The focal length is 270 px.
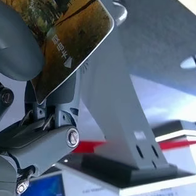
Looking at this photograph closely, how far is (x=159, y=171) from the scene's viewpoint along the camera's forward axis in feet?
3.28

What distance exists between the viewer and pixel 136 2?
1750 mm

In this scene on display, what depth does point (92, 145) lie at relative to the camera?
3.486ft

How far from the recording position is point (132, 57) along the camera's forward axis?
8.066 feet

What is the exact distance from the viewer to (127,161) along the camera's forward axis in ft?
3.11

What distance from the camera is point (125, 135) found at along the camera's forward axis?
0.98 meters

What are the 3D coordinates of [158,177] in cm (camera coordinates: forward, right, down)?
(97.4, 19.8, 27.2)

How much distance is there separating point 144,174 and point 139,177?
1.23 inches

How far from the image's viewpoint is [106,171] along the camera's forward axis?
94.3cm

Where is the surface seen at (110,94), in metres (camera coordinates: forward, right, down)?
(1.048, 0.041, -0.016)

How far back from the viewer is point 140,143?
3.343 feet

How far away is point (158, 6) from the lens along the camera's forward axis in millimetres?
1850

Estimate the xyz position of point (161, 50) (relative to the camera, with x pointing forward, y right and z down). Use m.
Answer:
(2.452, 0.542, -0.421)
